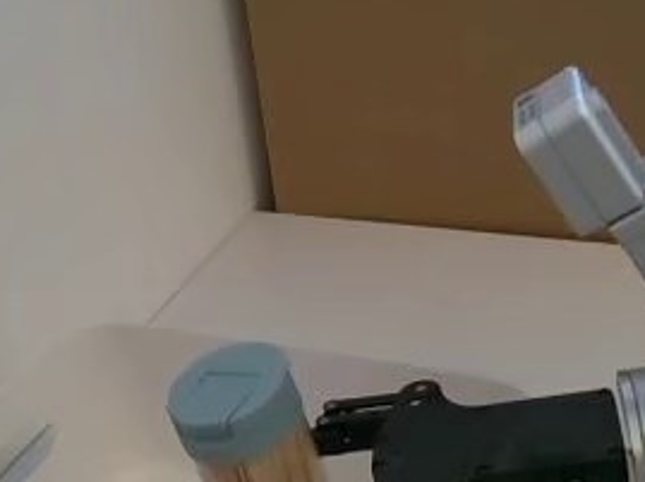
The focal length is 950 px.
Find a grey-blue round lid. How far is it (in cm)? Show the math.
Pixel: (233, 401)
Edge pixels: (175, 424), (293, 384)
Size in pixels = √((293 - 175)² + (424 - 384)²) = 125 px
Physical size ≈ 4.8 cm
Depth = focal length × physical size / size in pixels = 950 × 4.8 / 125 = 36.5 cm
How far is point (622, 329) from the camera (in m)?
0.73
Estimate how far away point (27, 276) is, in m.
0.66
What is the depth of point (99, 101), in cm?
71.6
